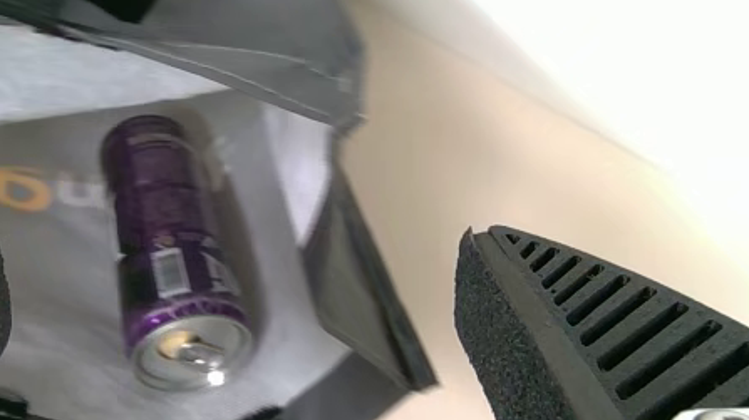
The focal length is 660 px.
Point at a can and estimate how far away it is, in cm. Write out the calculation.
Location: (186, 332)
Endpoints: (120, 266), (217, 240)
Span in pixels = √((217 − 120)² + (266 − 240)²) = 100 px
Real span ≈ 4.7 cm
Depth = focal length × real span / span in pixels = 660 × 4.7 / 100 = 31.0 cm
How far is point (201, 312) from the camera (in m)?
0.280
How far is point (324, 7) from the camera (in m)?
0.217
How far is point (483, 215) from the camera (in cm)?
38.9
